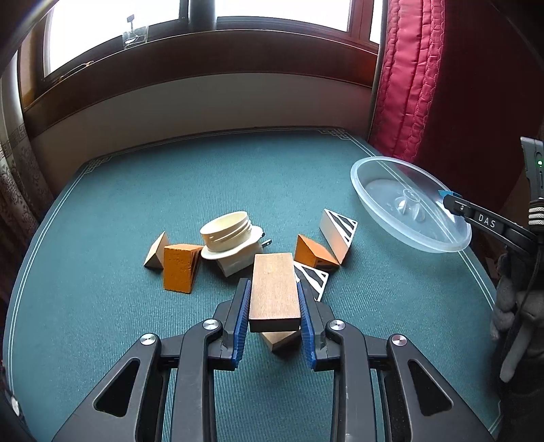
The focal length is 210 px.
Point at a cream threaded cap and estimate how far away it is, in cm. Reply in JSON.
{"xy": [228, 234], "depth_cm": 18.4}
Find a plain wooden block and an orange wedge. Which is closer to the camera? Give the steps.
Plain wooden block: pixel (274, 292), depth ≈ 11.4 cm
Orange wedge: pixel (179, 267), depth ≈ 18.2 cm
Comparison: 11.4 < 18.2
Answer: plain wooden block
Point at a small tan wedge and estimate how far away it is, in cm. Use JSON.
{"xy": [157, 251], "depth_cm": 18.5}
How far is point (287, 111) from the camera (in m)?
0.49
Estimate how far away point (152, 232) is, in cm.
23.5
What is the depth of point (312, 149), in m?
0.41
